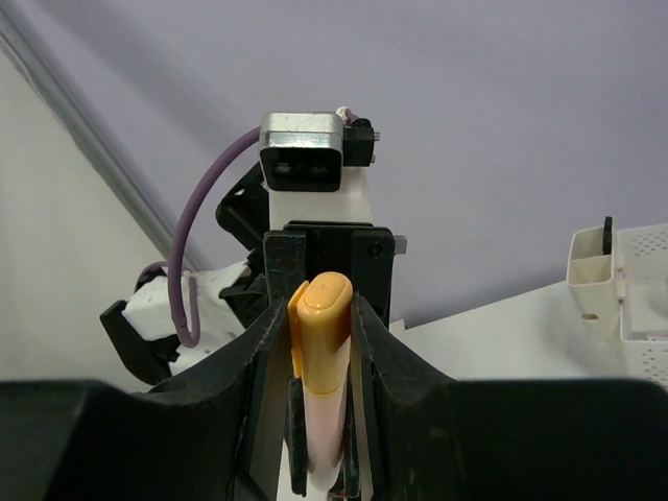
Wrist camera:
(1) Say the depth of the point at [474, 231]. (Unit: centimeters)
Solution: Roughly 64.7 cm.
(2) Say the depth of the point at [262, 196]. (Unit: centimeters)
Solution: Roughly 28.5 cm.
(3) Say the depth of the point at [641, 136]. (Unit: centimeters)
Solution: Roughly 54.9 cm.
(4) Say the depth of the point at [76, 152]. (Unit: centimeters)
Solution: Roughly 70.8 cm.
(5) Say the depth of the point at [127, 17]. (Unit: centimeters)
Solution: Roughly 54.3 cm.
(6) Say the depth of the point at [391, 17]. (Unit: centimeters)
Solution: Roughly 51.0 cm.
